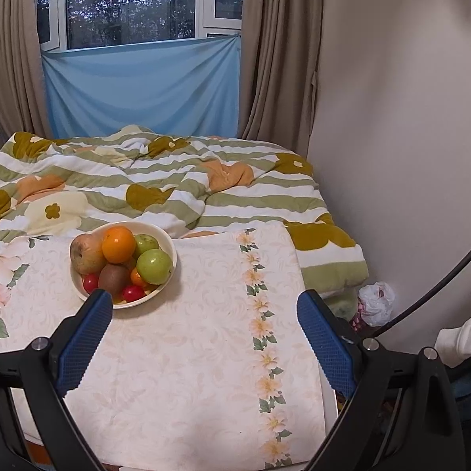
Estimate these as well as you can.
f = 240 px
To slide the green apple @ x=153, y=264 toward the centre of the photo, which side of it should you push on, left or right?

Left.

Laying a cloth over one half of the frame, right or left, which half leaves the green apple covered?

Left.

